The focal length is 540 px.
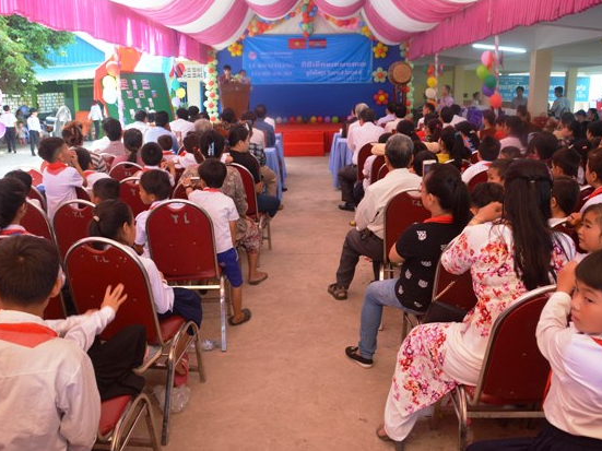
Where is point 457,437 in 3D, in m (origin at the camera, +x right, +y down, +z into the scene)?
(0.65, 0.88, 2.25)

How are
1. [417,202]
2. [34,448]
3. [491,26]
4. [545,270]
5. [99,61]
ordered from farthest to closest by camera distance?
[99,61], [491,26], [417,202], [545,270], [34,448]

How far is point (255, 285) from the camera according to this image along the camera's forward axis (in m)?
4.01

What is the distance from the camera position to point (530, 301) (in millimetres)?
1599

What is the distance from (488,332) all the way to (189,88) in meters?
15.5

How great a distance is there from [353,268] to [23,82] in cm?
1418

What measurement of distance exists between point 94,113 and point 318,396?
14287mm

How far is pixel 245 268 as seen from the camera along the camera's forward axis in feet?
14.4

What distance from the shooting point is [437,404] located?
222cm

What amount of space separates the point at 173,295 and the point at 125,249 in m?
0.43

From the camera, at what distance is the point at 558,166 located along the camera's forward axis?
3.31m

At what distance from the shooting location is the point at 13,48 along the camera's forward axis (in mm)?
12810

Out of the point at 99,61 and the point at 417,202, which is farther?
the point at 99,61

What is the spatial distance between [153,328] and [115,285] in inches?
8.9

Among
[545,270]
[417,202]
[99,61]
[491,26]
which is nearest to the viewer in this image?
[545,270]

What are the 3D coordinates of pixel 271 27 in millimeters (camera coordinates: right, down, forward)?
(-740, -4949, 13471)

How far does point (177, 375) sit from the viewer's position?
2.61 meters

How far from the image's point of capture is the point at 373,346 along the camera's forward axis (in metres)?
2.80

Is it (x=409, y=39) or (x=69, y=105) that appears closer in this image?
(x=409, y=39)

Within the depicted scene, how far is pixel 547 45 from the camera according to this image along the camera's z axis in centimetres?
979

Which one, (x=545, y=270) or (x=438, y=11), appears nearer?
(x=545, y=270)

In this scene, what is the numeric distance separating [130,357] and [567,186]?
207 centimetres

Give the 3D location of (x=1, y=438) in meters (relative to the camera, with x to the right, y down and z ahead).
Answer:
(-0.74, 0.53, 1.31)
